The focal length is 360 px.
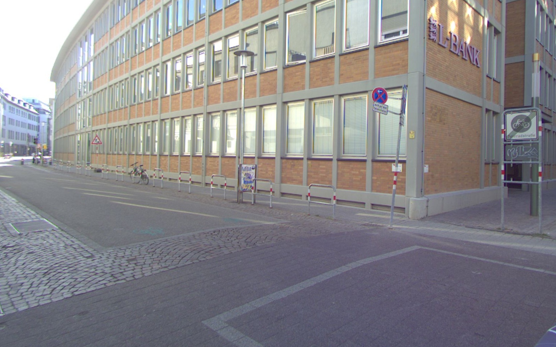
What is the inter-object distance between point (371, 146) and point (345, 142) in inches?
40.3

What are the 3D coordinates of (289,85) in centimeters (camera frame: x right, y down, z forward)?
(42, -306, 1287)

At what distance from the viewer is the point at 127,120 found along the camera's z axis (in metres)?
24.4

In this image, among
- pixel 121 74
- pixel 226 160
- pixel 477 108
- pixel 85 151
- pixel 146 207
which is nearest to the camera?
pixel 146 207

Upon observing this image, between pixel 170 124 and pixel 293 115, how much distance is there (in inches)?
368

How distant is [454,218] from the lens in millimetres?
9094

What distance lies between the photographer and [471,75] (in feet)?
40.1

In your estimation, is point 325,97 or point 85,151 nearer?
point 325,97

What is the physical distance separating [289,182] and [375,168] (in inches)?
139

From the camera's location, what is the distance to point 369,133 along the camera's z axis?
10553mm

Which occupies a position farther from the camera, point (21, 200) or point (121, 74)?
point (121, 74)

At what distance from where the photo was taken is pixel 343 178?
11293 millimetres

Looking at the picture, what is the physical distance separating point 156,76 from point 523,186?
21308 millimetres

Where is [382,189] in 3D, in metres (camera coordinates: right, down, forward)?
(2.99, 0.43, 10.34)

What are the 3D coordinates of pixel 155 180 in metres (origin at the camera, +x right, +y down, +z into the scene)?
(-6.68, 0.38, 19.47)

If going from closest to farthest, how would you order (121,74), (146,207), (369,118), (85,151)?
(146,207), (369,118), (121,74), (85,151)

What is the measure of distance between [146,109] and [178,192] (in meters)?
10.1

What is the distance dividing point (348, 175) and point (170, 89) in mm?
12458

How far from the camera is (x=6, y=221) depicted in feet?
25.4

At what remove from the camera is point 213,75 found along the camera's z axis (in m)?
16.6

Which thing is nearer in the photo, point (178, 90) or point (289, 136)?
point (289, 136)

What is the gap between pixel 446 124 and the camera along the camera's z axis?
10.9 meters

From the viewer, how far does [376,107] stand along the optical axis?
809 centimetres
